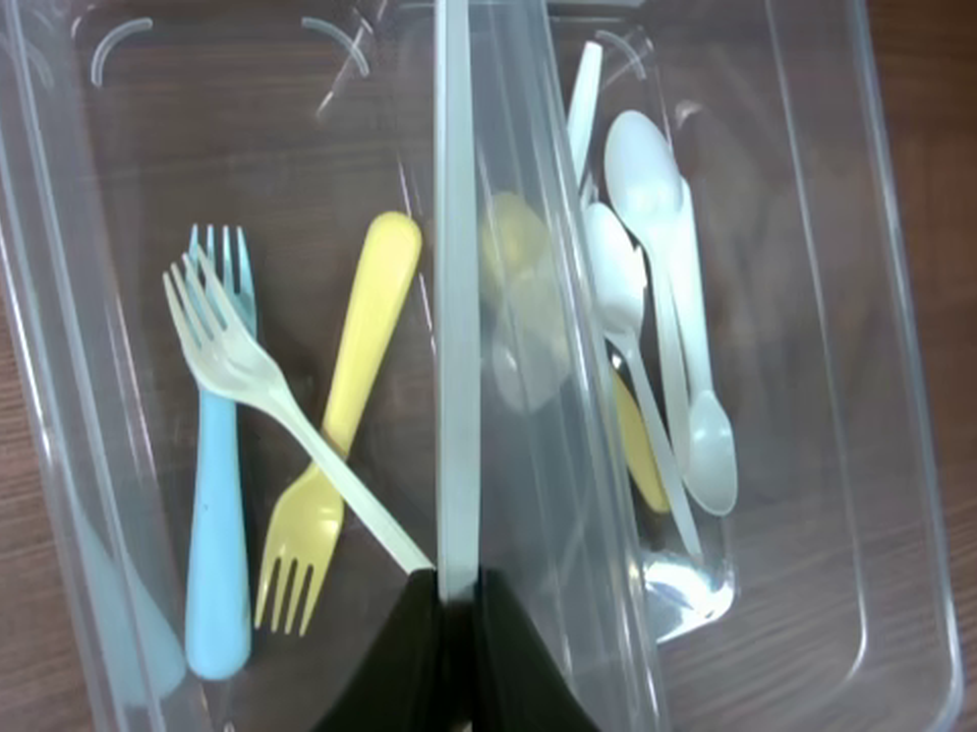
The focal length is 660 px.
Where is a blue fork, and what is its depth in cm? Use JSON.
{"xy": [220, 617], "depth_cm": 23.3}
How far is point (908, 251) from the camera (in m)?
0.378
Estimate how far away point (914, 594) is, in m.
0.372
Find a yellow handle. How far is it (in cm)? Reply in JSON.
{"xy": [391, 247], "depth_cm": 25.7}
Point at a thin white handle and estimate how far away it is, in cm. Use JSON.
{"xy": [668, 466], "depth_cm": 30.0}
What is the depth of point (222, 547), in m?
0.234
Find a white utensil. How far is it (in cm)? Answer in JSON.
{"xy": [646, 181], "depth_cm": 30.3}
